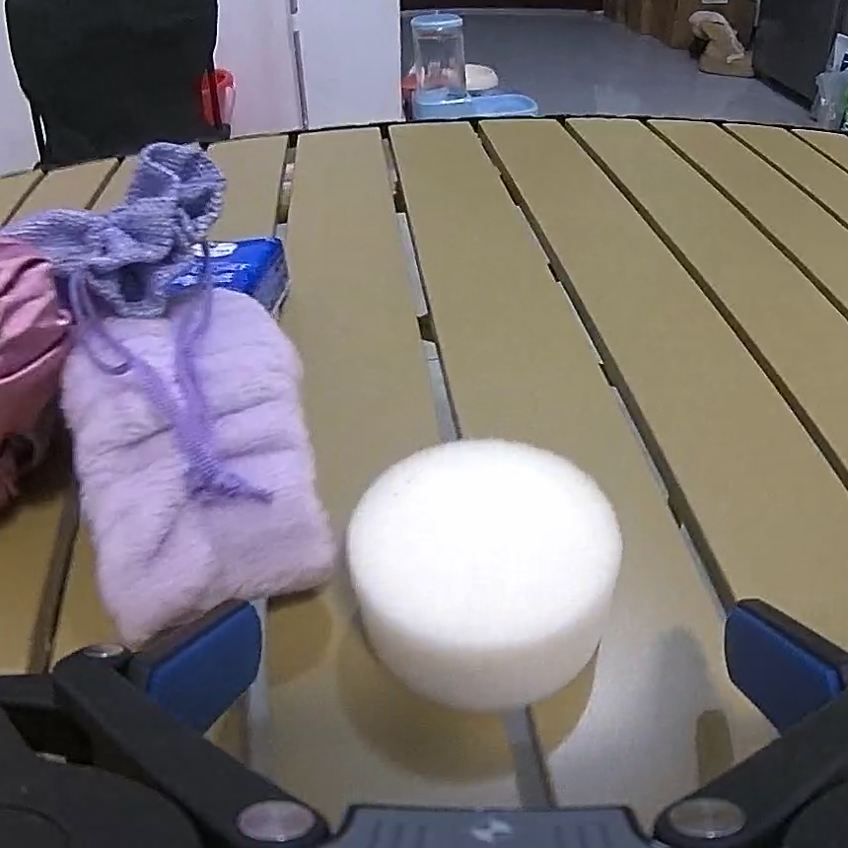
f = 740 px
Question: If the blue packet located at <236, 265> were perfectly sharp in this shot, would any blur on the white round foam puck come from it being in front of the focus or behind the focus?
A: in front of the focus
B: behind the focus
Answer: A

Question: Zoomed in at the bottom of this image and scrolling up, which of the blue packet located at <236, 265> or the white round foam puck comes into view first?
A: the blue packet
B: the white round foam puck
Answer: B

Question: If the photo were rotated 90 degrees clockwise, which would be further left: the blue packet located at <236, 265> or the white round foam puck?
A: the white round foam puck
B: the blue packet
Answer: A

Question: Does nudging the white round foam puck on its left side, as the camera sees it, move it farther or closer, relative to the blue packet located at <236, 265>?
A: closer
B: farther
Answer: B

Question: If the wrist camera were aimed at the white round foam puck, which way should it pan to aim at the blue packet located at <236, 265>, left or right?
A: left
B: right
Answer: A

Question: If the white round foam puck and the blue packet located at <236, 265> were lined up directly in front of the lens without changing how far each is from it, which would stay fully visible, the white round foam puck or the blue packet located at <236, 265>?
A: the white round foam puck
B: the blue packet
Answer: A

